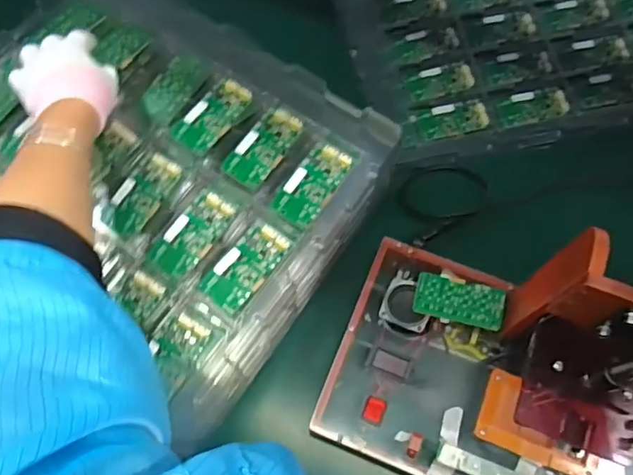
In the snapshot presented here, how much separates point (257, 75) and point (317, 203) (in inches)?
7.96

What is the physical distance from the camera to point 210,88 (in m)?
0.63

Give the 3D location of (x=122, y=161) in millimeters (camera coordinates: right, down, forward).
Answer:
(-208, -79, 586)

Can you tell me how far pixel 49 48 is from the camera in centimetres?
54.7

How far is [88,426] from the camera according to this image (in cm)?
23.5

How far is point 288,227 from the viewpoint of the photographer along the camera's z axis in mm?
569

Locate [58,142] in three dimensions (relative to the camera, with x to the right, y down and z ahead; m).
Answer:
(-0.220, -0.079, 0.465)

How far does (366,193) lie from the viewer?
603 mm

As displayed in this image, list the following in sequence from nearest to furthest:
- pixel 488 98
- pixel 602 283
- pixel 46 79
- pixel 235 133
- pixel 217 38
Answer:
pixel 602 283 → pixel 46 79 → pixel 235 133 → pixel 217 38 → pixel 488 98

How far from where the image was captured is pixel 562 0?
33.41 inches

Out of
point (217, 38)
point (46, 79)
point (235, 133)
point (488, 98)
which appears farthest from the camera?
point (488, 98)

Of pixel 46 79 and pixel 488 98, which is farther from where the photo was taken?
pixel 488 98

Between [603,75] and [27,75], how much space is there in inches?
29.07

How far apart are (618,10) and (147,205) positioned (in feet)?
2.42

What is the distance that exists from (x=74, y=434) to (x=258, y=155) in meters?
0.41

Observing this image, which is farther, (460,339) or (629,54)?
(629,54)

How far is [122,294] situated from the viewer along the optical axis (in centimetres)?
53.6

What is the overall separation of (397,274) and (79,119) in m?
0.39

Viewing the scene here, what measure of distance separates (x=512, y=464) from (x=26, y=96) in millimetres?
603

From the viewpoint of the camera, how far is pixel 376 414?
57.0 cm

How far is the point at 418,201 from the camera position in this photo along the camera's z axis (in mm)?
736

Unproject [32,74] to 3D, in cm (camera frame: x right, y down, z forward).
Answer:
(-28.1, -16.0, 54.2)

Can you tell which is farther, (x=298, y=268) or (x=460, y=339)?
(x=460, y=339)
